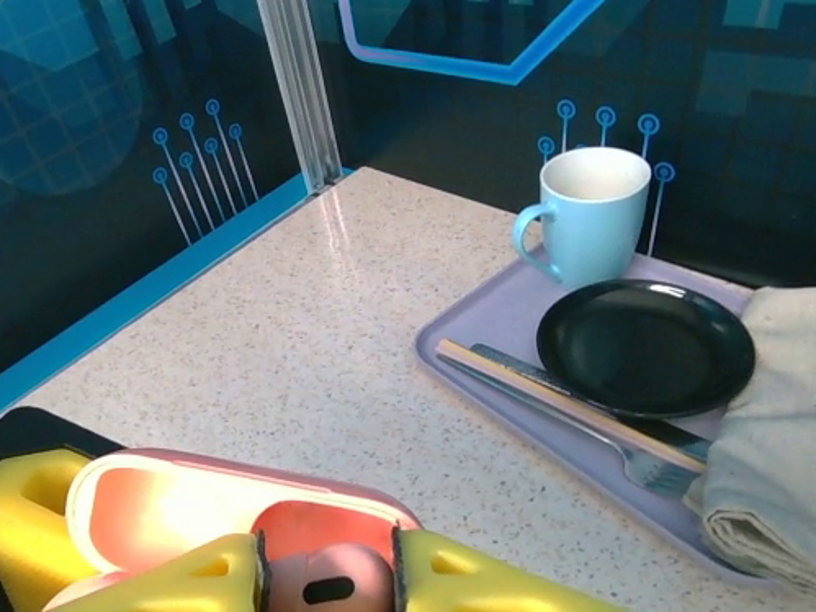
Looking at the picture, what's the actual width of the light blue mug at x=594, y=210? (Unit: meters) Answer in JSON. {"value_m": 0.090}
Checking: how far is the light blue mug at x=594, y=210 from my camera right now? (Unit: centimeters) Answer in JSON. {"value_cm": 49.3}
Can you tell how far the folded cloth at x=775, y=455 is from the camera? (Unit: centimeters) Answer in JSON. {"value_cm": 38.0}
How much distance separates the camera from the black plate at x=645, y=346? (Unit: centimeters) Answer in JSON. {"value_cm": 49.2}
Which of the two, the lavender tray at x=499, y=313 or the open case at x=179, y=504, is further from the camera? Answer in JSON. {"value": "lavender tray"}
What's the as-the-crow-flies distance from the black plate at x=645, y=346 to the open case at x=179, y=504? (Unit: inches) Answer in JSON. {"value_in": 18.8}
